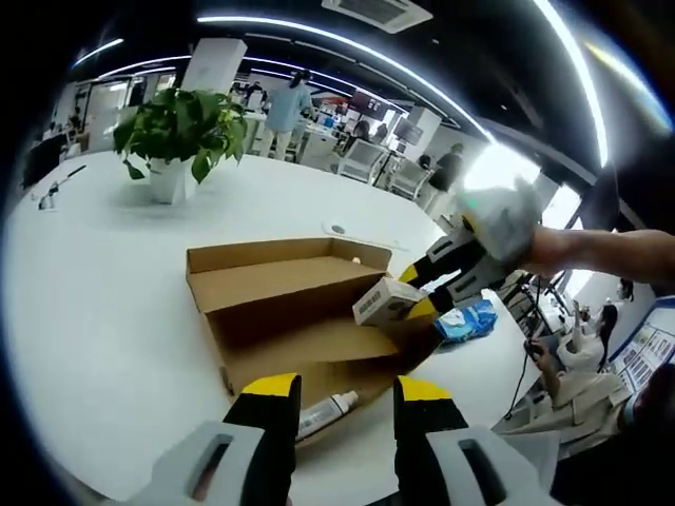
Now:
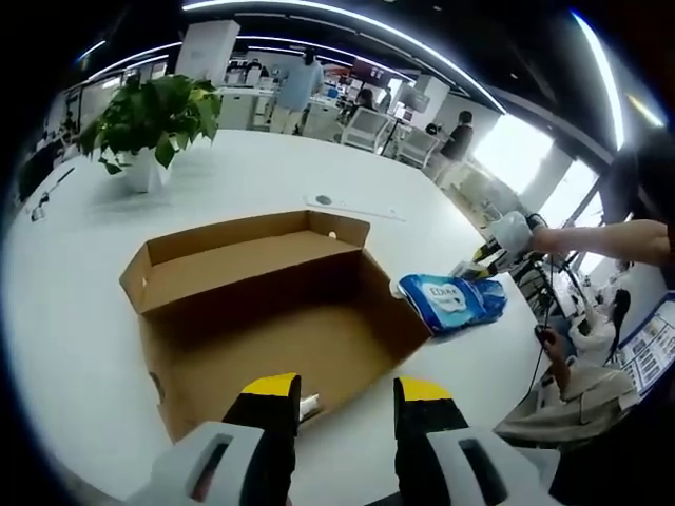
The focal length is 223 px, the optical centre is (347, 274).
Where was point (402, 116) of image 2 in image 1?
[395, 148]
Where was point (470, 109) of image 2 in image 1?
[461, 140]
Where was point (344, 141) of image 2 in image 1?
[340, 172]
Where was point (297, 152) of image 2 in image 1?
[307, 182]
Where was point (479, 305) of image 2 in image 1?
[475, 321]
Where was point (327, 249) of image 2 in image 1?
[354, 272]
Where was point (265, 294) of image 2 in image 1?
[309, 306]
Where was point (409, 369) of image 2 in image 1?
[422, 373]
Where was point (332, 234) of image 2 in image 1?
[356, 259]
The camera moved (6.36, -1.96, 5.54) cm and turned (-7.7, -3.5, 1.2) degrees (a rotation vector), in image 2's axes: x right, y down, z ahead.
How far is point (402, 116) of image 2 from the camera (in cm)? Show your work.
Match in image 1: (395, 148)
Lens distortion: too large to triangulate
Estimated depth ≈ 271.8 cm
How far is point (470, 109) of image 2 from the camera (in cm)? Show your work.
Match in image 1: (461, 140)
Lens distortion: too large to triangulate
Estimated depth ≈ 341.5 cm
